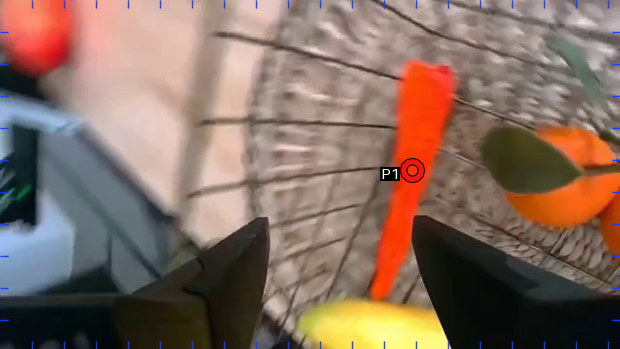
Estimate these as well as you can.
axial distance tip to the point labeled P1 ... 82 millimetres
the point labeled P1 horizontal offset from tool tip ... right by 47 millimetres
